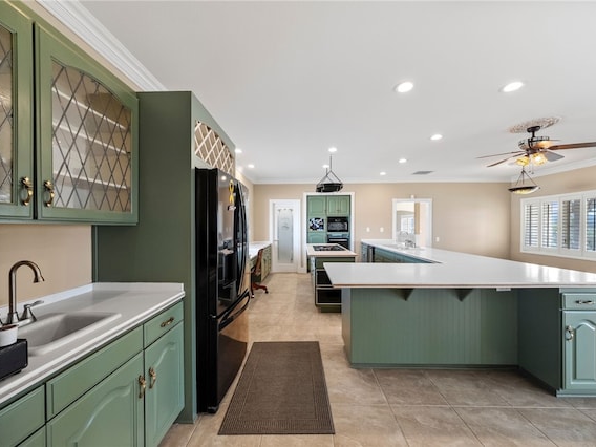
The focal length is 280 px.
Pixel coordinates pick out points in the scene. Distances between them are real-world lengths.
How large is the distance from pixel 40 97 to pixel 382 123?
3.16 metres

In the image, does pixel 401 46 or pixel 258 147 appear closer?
pixel 401 46

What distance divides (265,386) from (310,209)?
18.2ft

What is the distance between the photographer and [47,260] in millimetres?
1523

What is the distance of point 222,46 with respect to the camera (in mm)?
1926

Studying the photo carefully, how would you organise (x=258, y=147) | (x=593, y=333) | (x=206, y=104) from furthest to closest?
(x=258, y=147)
(x=206, y=104)
(x=593, y=333)

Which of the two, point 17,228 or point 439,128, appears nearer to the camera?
point 17,228

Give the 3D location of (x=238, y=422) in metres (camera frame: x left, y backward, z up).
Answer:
(0.40, -1.86, -1.34)

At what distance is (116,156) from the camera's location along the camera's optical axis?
1.67m

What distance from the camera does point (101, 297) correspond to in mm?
1717

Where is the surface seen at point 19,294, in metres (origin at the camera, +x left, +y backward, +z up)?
(1.38, -1.36, -0.35)

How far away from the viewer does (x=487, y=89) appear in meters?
2.55

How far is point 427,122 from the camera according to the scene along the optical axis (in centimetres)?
337

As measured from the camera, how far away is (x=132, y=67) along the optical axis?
6.92ft

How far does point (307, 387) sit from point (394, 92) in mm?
2718

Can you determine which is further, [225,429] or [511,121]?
[511,121]

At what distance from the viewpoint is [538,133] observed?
3.95 m

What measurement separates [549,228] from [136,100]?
802 centimetres

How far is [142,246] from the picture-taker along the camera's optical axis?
187 centimetres

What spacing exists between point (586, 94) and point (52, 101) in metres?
4.18

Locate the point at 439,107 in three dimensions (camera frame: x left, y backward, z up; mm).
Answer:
(-1492, -2942, 1225)

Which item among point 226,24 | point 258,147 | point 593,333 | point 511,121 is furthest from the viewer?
point 258,147

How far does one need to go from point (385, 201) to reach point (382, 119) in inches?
179
